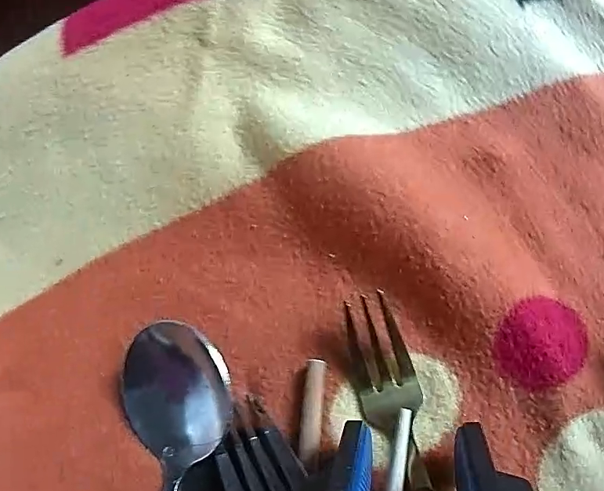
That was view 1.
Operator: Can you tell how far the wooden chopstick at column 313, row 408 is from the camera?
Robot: approximately 131 mm
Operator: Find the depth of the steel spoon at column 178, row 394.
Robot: approximately 131 mm
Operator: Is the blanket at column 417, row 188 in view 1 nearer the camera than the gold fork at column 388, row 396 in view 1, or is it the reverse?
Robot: the gold fork
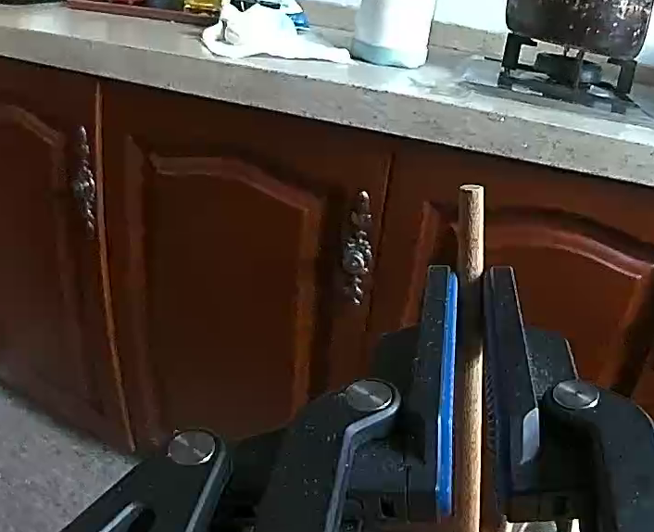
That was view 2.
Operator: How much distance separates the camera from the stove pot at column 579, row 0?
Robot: approximately 628 mm
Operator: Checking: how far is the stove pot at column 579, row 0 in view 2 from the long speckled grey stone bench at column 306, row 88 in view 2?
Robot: approximately 379 mm
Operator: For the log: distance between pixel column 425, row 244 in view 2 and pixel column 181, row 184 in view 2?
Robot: approximately 323 mm
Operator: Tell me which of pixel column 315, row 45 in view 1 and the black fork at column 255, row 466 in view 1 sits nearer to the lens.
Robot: the black fork at column 255, row 466 in view 1
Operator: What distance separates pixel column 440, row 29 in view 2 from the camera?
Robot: approximately 1048 mm
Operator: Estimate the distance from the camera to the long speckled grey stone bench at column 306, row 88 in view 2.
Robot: approximately 600 mm
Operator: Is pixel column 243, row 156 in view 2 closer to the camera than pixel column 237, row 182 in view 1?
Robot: no
